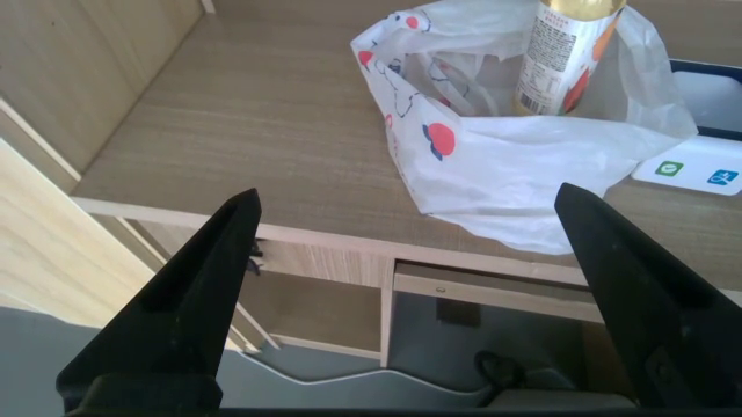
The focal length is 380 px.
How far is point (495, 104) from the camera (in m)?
0.44
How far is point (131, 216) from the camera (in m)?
0.38
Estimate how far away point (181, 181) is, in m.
0.38
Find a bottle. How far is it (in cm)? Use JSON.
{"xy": [575, 23], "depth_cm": 32.5}
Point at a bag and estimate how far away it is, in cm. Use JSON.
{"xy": [485, 161], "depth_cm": 28.2}
